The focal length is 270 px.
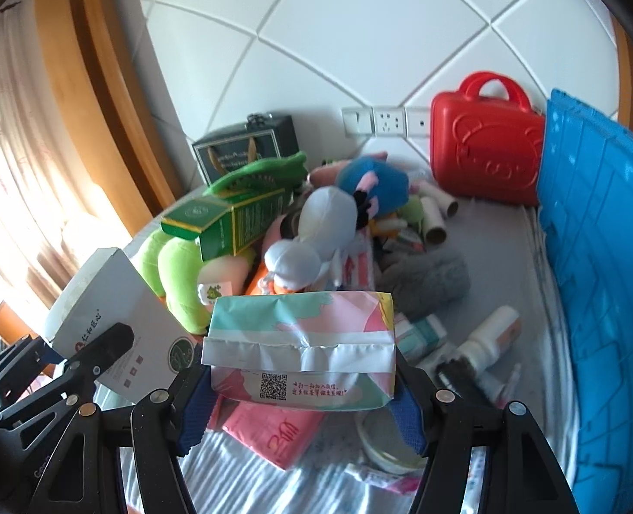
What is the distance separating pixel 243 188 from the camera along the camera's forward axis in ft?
1.070

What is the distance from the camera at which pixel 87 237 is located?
108.1cm

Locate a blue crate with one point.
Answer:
[598,236]

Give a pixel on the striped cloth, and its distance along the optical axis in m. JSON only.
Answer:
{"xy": [265, 496], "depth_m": 0.203}

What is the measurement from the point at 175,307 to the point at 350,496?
29.6cm

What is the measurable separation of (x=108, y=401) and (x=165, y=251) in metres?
0.292

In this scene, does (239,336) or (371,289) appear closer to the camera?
(239,336)

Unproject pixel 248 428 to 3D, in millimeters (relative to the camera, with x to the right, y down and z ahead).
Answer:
(-69, 179, 229)

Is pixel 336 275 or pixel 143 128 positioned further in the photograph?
pixel 143 128

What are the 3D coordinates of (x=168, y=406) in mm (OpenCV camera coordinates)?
(-46, 46, 64)

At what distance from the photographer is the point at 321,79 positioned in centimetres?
58.6

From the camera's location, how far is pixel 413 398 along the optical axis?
73 millimetres

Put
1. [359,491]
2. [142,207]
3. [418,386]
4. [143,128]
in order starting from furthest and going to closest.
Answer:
[142,207] > [143,128] > [359,491] > [418,386]

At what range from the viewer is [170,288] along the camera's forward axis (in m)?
0.281

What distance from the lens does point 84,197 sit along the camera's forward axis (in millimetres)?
1103

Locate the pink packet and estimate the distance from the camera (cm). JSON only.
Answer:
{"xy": [273, 431], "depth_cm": 22.6}

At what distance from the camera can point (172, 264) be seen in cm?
28.2

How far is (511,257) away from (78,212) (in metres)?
1.922

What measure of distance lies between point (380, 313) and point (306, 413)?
20.9 centimetres

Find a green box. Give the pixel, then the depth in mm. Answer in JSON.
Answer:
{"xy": [230, 223], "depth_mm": 257}

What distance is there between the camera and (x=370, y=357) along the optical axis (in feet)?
0.269
